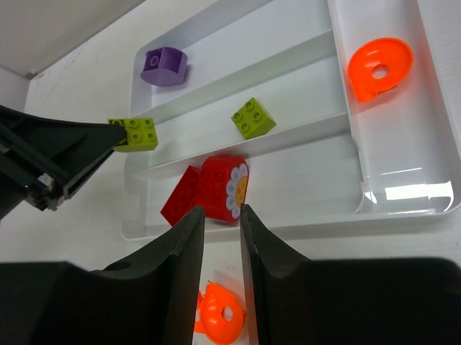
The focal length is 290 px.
> Which vertical edge of the picture, right or left, is furthest from the white tray at column 341, row 159?
Left.
> Hooking the white tray at column 341, row 159 and towing it leftward across the picture would take it which way, toward the centre or away from the centre?
Toward the centre.
